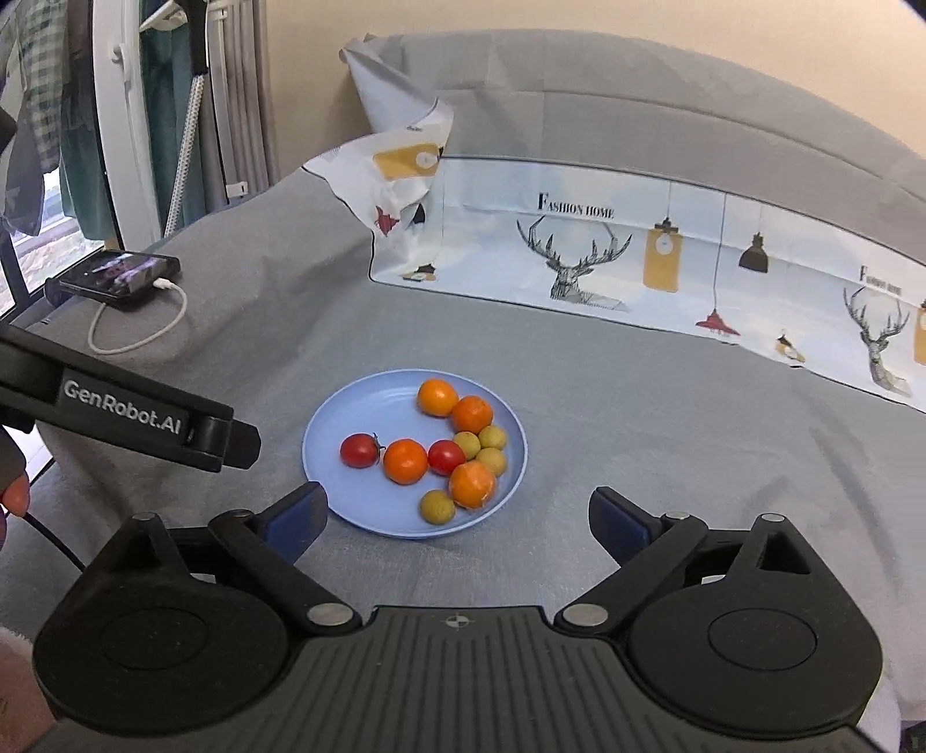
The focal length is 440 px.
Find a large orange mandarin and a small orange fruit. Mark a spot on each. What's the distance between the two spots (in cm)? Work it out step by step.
Large orange mandarin: pixel (470, 479), depth ≈ 33.4 cm
Small orange fruit: pixel (470, 414), depth ≈ 39.4 cm
Difference in the image plane ≈ 4.8 cm
Depth difference = 39.4 - 33.4 = 6.0 cm
Straight-line distance = sqrt(difference in the image plane^2 + depth difference^2) = sqrt(4.8^2 + 6.0^2) = 7.7 cm
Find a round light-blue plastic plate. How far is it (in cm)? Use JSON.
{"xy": [377, 404], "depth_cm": 42.7}
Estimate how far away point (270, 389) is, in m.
0.44
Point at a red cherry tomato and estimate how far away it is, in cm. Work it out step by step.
Location: (445, 453)
Edges: (430, 467), (458, 445)
Apparent size = sqrt((458 - 430)^2 + (467 - 445)^2) = 36 px
Real size ≈ 3.0 cm
Depth = focal length * real size / apparent size = 440 * 3.0 / 36 = 36.7 cm
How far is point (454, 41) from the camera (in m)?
0.57
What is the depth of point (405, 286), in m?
0.64
